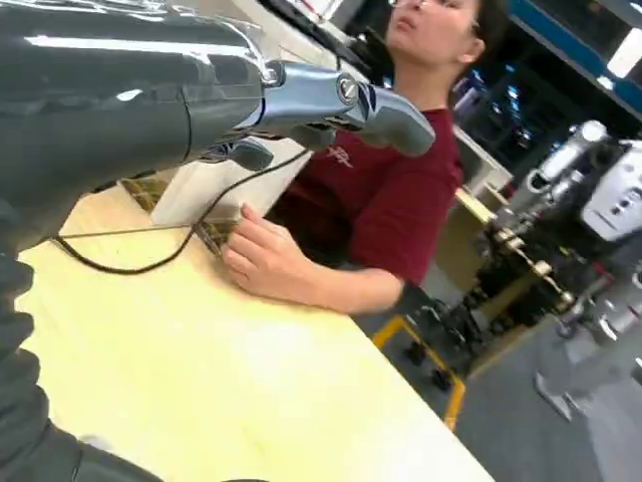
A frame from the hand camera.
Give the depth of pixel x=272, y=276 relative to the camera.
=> approximately 48.4cm
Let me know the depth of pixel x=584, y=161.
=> approximately 170.1cm
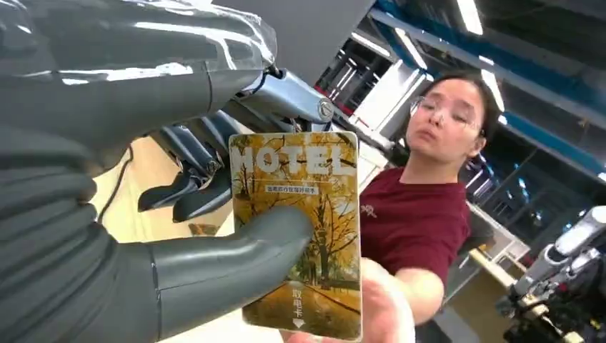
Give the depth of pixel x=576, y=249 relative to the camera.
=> approximately 138.5cm
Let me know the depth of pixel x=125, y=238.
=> approximately 36.4cm
